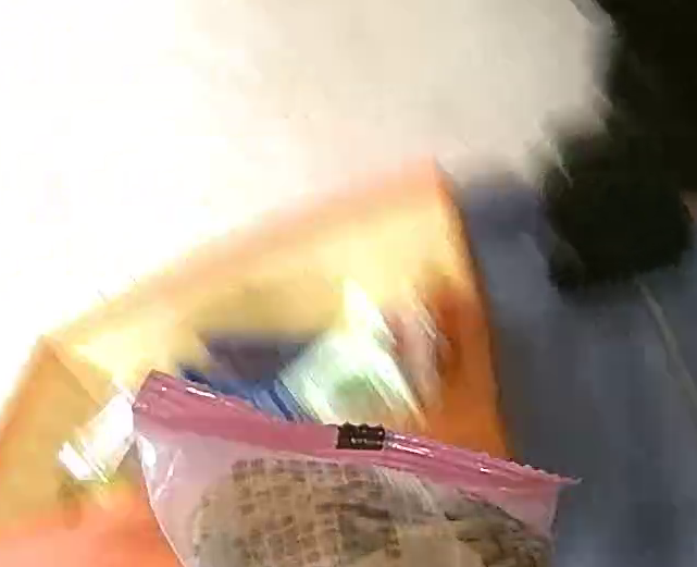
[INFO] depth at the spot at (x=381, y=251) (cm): 44.4
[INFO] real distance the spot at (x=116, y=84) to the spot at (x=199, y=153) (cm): 8.1
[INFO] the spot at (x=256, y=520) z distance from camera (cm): 8.1
